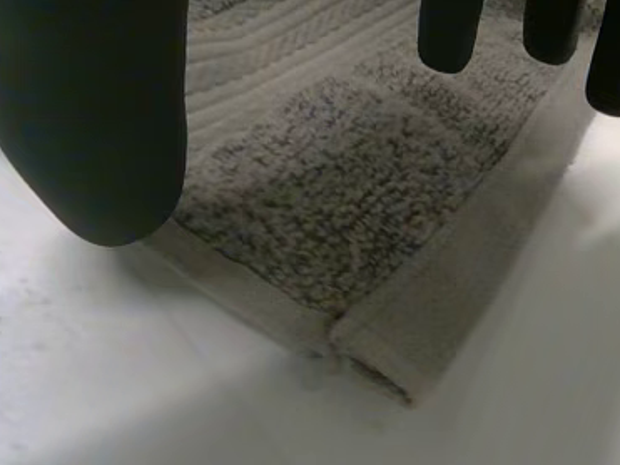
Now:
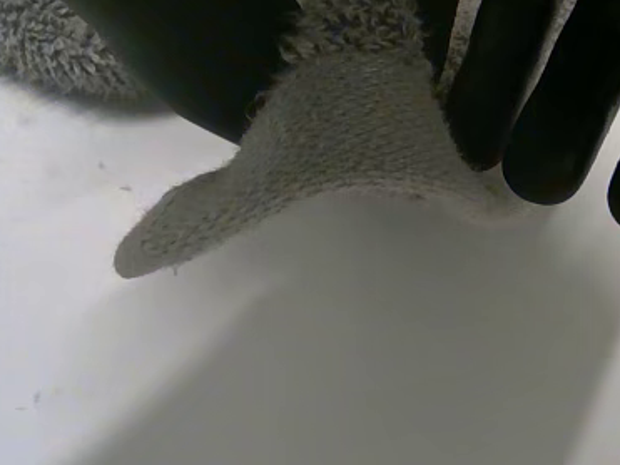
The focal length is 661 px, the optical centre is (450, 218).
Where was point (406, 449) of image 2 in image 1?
out of view
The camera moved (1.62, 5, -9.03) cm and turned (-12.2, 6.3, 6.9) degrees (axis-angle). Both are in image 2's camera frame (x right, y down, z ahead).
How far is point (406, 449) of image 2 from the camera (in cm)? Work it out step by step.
In image 1: out of view, so can't triangulate
Depth by eye: about 13.2 cm
